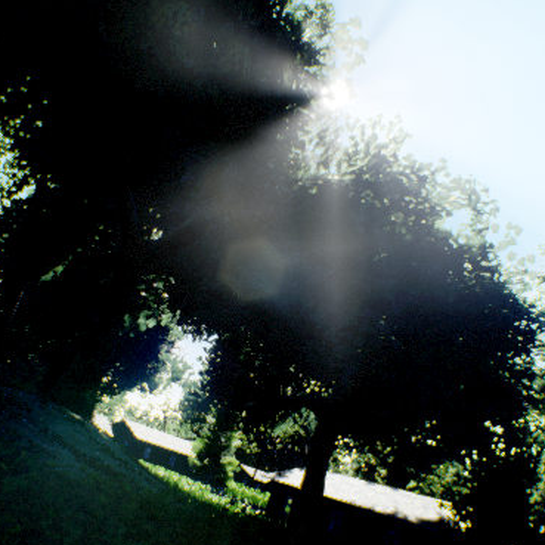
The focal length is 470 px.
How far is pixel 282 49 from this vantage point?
68.2 feet

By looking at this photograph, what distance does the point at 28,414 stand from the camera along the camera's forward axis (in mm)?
14196

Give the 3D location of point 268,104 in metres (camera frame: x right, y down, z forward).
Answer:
(-0.29, -7.29, 21.61)

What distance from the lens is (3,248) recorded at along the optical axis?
52.8 metres

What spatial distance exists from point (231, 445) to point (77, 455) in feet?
212

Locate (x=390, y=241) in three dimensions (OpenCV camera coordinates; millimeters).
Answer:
(5970, -1485, 25260)

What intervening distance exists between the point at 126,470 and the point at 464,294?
72.7 feet

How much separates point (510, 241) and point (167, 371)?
37420mm

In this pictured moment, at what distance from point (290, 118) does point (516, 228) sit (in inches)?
780

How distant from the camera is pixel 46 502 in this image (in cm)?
504

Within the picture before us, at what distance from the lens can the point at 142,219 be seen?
33.4 metres

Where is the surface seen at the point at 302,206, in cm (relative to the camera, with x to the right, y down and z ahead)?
(140, -326, 2457)

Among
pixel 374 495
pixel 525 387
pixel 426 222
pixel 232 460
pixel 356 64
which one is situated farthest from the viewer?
pixel 232 460

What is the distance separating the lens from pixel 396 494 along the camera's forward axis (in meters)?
38.0

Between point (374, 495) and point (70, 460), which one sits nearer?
point (70, 460)

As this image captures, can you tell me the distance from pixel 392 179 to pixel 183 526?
2189 cm

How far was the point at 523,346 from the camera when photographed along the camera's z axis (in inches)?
1112

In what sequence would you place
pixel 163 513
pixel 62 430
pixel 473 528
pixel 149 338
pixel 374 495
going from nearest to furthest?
pixel 163 513
pixel 62 430
pixel 473 528
pixel 374 495
pixel 149 338

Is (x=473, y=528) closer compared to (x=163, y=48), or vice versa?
(x=473, y=528)

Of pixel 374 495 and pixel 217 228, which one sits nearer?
pixel 217 228

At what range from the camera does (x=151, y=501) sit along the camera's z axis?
6122 mm

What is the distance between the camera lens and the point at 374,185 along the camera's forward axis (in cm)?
2513

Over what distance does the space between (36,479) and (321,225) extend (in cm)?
2316
